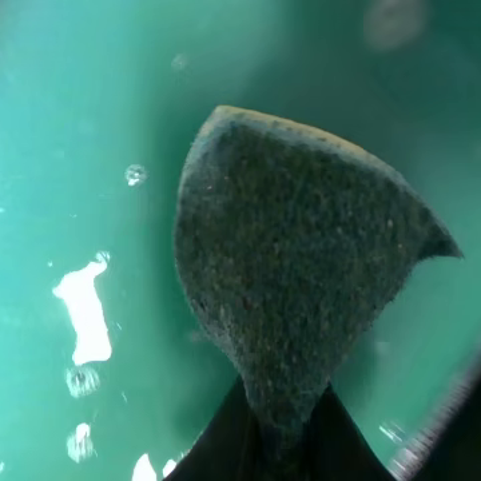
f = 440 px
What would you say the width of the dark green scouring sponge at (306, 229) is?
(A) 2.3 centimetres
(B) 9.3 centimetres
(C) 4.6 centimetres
C
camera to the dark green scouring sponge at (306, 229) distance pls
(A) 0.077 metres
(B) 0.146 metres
A
